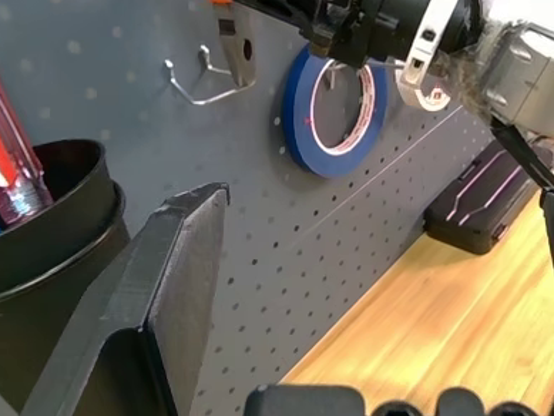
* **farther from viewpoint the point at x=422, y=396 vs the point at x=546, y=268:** The point at x=546, y=268.
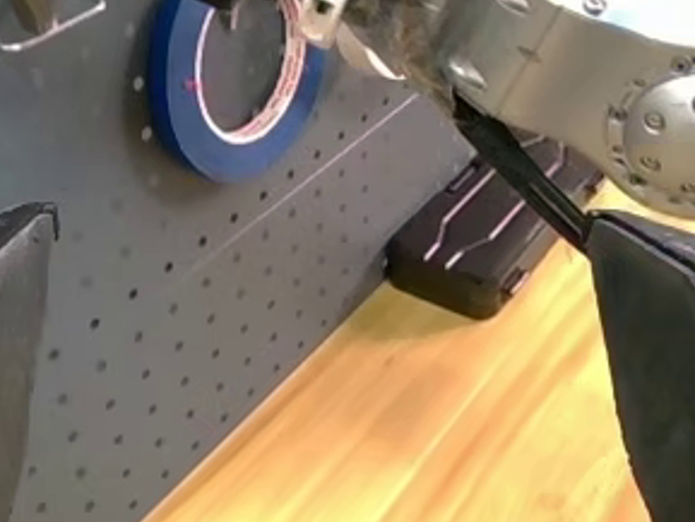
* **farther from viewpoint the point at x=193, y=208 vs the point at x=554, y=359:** The point at x=554, y=359.
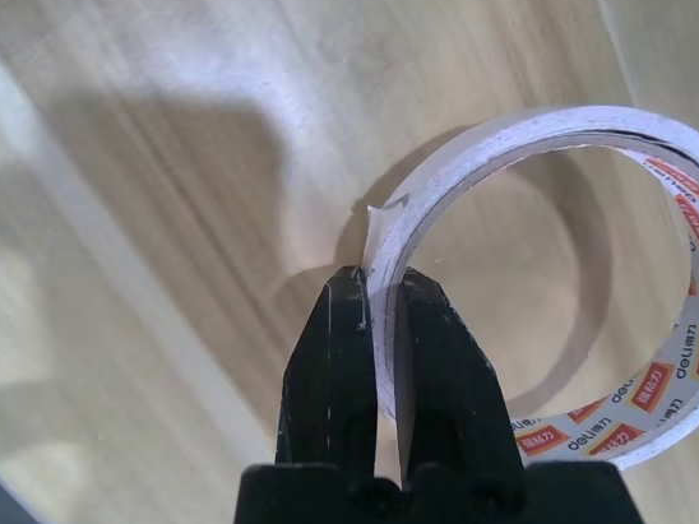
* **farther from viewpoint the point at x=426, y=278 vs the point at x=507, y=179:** The point at x=507, y=179.
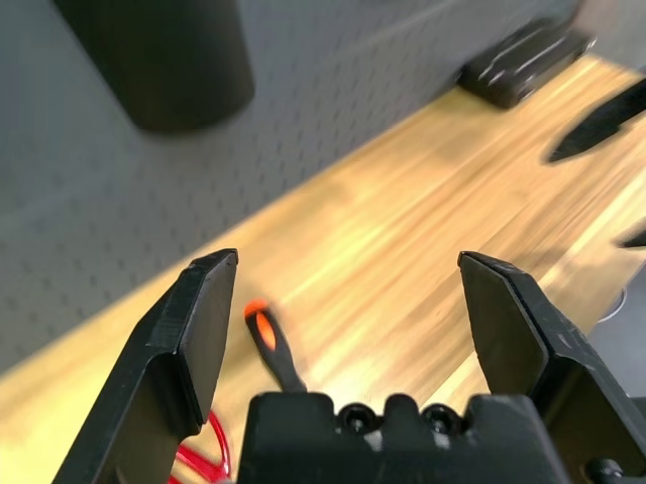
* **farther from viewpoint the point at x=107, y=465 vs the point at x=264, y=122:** The point at x=264, y=122.
